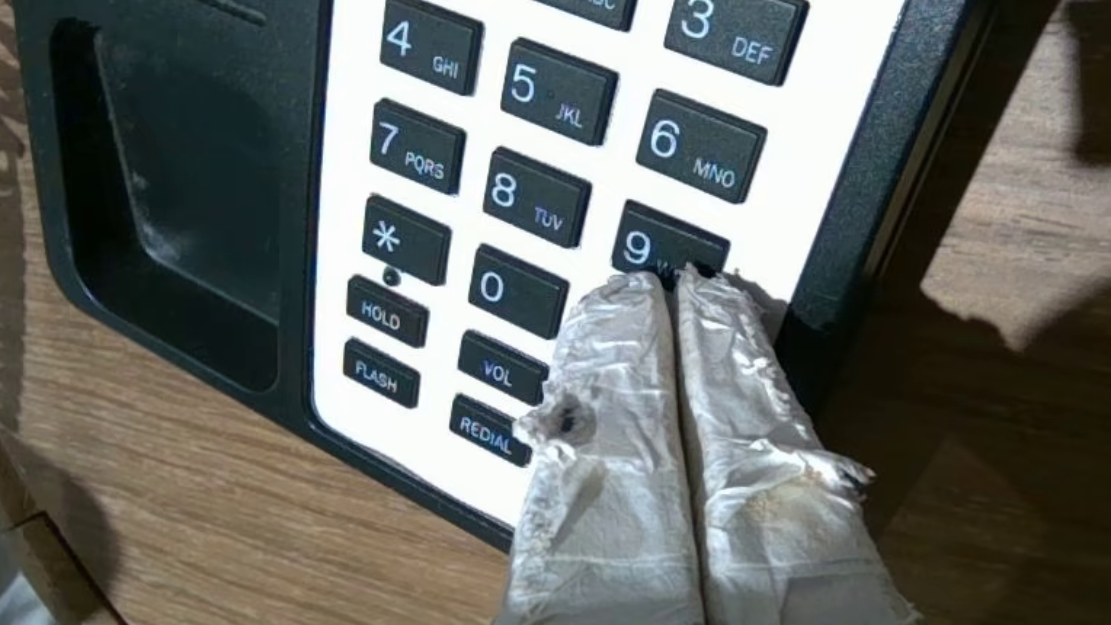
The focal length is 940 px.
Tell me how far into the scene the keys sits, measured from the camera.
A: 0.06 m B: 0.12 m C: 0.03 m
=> B
